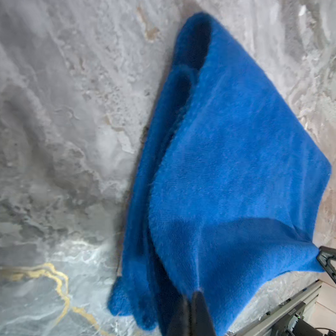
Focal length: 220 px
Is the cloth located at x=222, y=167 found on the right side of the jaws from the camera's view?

Yep.

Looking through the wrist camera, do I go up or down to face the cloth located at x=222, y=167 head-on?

The answer is up.

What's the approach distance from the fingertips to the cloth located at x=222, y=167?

About 7.9 centimeters along the axis.

